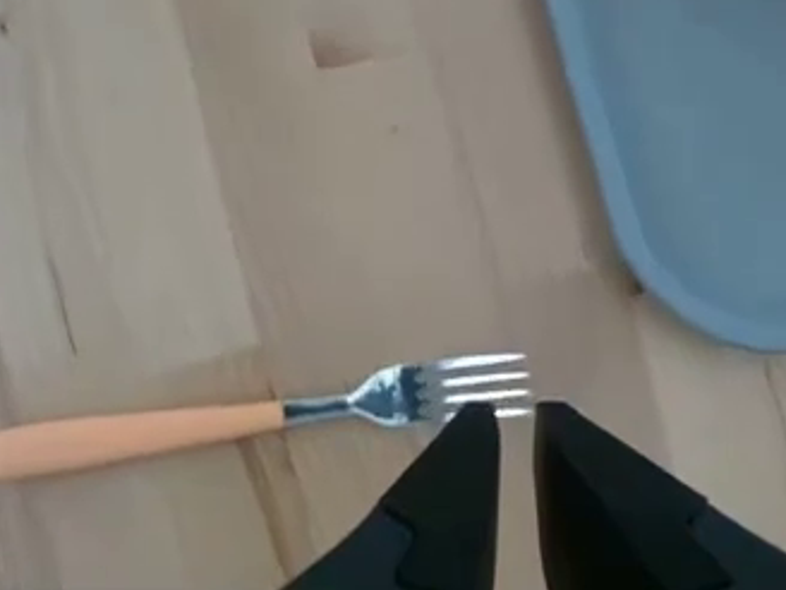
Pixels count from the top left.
how do i move the hand so it points straight at the thin handle at pixel (80, 442), left/right and up/down
Use a full sentence. Aiming the tool tip at the thin handle at pixel (80, 442) without moving forward requires 14.4 centimetres to the left and 8.7 centimetres down.
Should the end effector go left or right so it's aligned with the fork at pixel (406, 394)? Use a full sentence. Relative to the end effector, the fork at pixel (406, 394) falls on the left.
Please report the distance between the lens and the fork at pixel (406, 394). Use a full sentence. Measured from the camera, the fork at pixel (406, 394) is 29.4 centimetres away.
